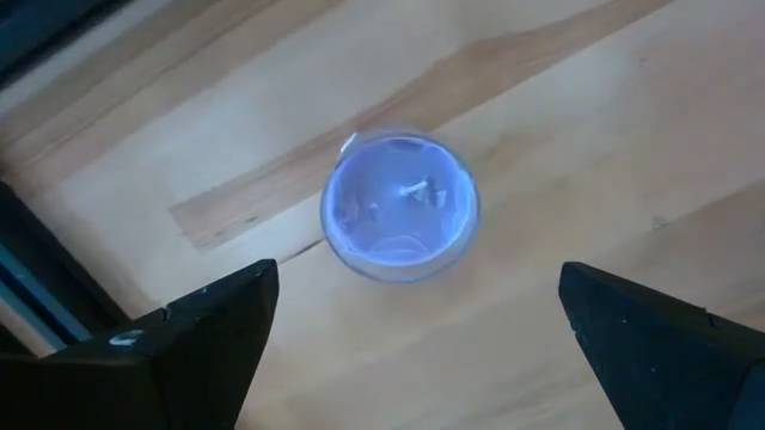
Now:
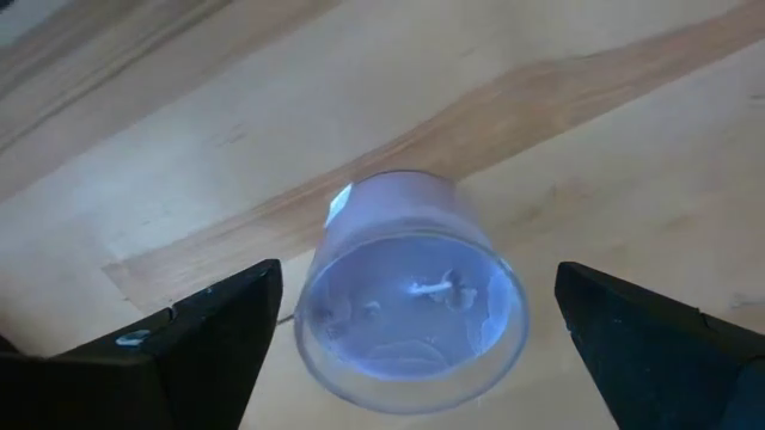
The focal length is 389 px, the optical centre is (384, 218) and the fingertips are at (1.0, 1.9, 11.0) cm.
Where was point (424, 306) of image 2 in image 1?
[410, 206]
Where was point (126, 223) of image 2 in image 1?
[189, 171]
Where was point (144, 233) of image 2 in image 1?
[202, 178]
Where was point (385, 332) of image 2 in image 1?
[383, 229]
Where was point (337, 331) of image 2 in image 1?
[349, 228]
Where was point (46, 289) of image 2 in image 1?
[123, 228]
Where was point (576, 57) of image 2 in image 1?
[511, 34]
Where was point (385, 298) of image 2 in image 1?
[382, 200]
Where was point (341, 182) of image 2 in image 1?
[348, 132]
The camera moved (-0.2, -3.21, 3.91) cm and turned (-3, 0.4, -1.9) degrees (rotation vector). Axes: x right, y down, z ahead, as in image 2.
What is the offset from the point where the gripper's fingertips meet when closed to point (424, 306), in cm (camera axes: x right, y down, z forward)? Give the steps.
Same point in image 1: (410, 206)
Lens distortion: small
Without the rotation = (410, 206) rotated by (3, -0.4, 1.9) degrees = (408, 186)
Disparity in y = 186 - 306 = -120 px
Pixels from centre = 186 - 218 = -32 px
Depth = (focal length * move down - pixels from centre * move ahead) / disparity = (389 * (-3.21) - (-32) * 3.91) / (-120) = (-1248.69 - (-125.12)) / (-120) = -1123.57 / (-120) = 9.4 cm
Right of the camera = (x - centre x) * depth / focal length = (424 - 384) * 9.4 / 389 = 1.0 cm
Down from the camera = (y - centre y) * depth / focal length = (306 - 218) * 9.4 / 389 = 2.1 cm
Offset = (right, down, depth) - fingertips = (1.0, 2.1, 9.4) - (1.0, 1.9, 11.0) = (0.0, 0.2, -1.6) cm
If I closed now, would that point be between the fingertips? yes
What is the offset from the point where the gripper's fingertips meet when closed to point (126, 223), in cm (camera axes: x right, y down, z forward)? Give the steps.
Same point in image 1: (189, 171)
Lens distortion: small
Without the rotation = (189, 171) rotated by (3, -0.4, 1.9) degrees = (186, 143)
Disparity in y = 143 - 223 = -80 px
Pixels from centre = 143 - 218 = -75 px
Depth = (focal length * move down - pixels from centre * move ahead) / disparity = (389 * (-3.21) - (-75) * 3.91) / (-80) = (-1248.69 - (-293.25)) / (-80) = -955.44 / (-80) = 11.9 cm
Right of the camera = (x - centre x) * depth / focal length = (126 - 384) * 11.9 / 389 = -7.9 cm
Down from the camera = (y - centre y) * depth / focal length = (223 - 218) * 11.9 / 389 = 0.2 cm
Offset = (right, down, depth) - fingertips = (-7.9, 0.2, 11.9) - (1.0, 1.9, 11.0) = (-8.9, -1.7, 0.9) cm
If I closed now, would that point be between the fingertips? no
